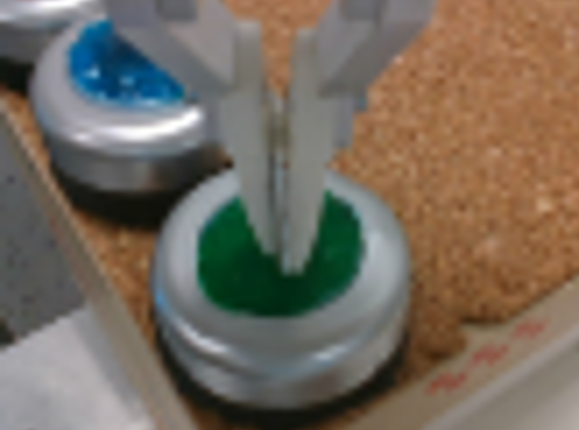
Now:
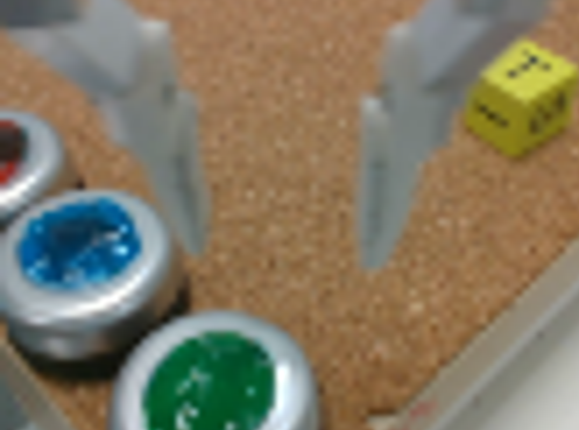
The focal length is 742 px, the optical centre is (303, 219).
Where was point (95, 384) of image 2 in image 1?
[138, 234]
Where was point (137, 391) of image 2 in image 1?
[185, 234]
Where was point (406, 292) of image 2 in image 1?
[531, 185]
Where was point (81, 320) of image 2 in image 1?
[130, 145]
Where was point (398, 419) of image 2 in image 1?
[500, 333]
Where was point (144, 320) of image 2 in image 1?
[206, 161]
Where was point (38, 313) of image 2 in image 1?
[82, 129]
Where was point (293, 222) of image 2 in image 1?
[399, 88]
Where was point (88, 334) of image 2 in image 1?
[138, 165]
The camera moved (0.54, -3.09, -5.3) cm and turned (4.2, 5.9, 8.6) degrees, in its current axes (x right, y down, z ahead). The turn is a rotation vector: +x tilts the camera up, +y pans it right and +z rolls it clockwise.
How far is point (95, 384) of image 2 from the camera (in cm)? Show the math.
Match in image 1: (138, 234)
Lens distortion: small
Corrected for the turn = (138, 234) rotated by (-4.2, -5.9, -8.6) degrees = (63, 321)
Shift in y = 321 - 384 = -63 px
Pixels from centre = 321 - 219 = 102 px
Depth = (focal length * move down - pixels from centre * move ahead) / shift = (742 * (-3.09) - 102 * (-5.3)) / (-63) = (-2292.78 - (-540.6)) / (-63) = -1752.18 / (-63) = 27.8 cm
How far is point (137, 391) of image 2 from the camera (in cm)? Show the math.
Match in image 1: (185, 234)
Lens distortion: small
Corrected for the turn = (185, 234) rotated by (-4.2, -5.9, -8.6) degrees = (112, 313)
Shift in y = 313 - 391 = -78 px
Pixels from centre = 313 - 219 = 94 px
Depth = (focal length * move down - pixels from centre * move ahead) / shift = (742 * (-3.09) - 94 * (-5.3)) / (-78) = (-2292.78 - (-498.2)) / (-78) = -1794.58 / (-78) = 23.0 cm
